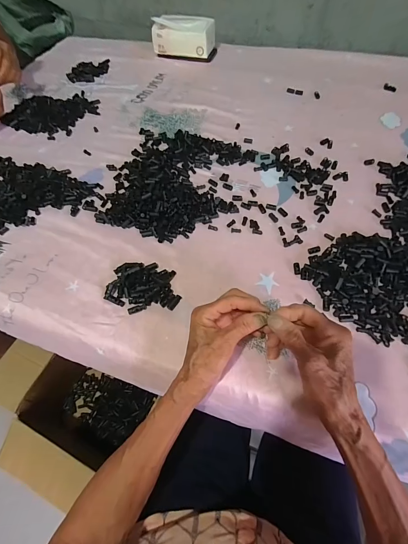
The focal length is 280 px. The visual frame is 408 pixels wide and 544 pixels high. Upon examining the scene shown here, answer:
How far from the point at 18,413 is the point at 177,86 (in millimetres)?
918

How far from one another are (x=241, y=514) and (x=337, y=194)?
0.523m

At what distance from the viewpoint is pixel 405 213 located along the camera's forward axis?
1.594 feet

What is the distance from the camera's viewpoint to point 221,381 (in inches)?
14.07

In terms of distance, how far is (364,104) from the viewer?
0.667 m

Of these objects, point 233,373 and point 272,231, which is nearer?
point 233,373

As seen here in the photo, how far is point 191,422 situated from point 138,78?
0.874m

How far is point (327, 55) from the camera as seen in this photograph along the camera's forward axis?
807 mm

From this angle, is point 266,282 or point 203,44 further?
point 203,44

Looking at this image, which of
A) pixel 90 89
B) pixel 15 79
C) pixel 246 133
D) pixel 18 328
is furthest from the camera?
pixel 90 89

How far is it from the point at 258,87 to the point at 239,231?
0.474 m

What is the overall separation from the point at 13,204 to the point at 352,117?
2.412ft

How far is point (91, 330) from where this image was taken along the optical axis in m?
0.394

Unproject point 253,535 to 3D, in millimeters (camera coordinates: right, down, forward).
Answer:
(58, 309, 334)

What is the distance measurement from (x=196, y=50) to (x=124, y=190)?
0.562m

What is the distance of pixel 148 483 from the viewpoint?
12.64 inches

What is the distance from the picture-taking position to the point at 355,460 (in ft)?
0.919

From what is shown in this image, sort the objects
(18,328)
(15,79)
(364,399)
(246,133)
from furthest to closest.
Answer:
(15,79) → (246,133) → (18,328) → (364,399)

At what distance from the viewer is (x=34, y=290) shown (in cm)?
42.5

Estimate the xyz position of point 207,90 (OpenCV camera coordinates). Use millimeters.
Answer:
(9, -475, 729)

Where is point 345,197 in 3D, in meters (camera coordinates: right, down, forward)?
(0.260, -0.137, 0.517)

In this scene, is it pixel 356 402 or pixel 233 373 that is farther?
pixel 233 373

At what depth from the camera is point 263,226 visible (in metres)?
0.483
